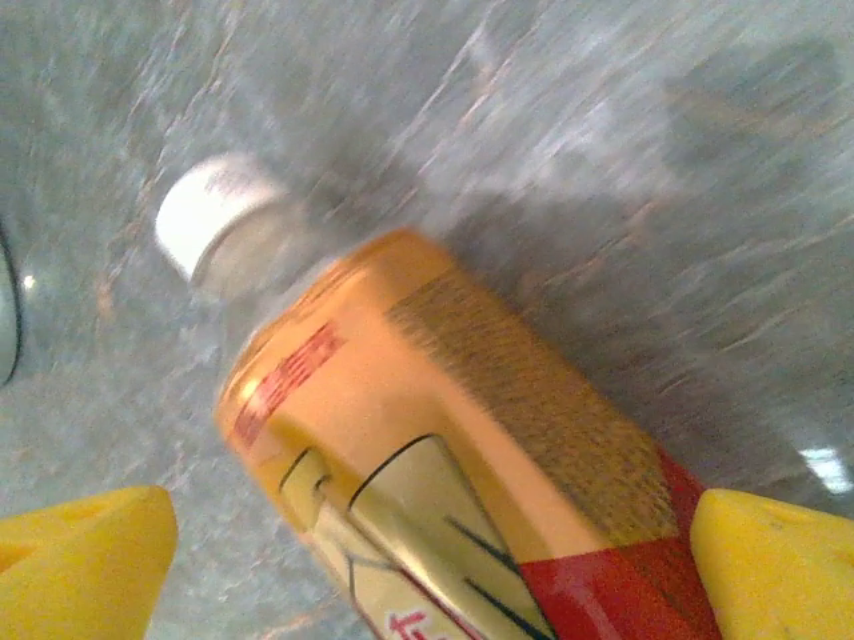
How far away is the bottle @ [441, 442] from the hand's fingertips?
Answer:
Something like 1.6 centimeters.
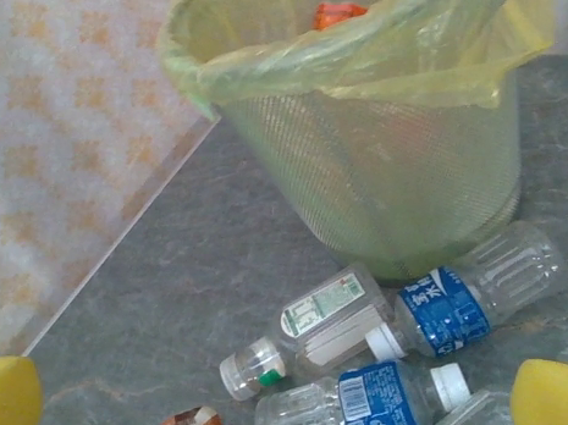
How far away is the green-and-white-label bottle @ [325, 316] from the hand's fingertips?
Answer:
Something like 32.0 centimeters.
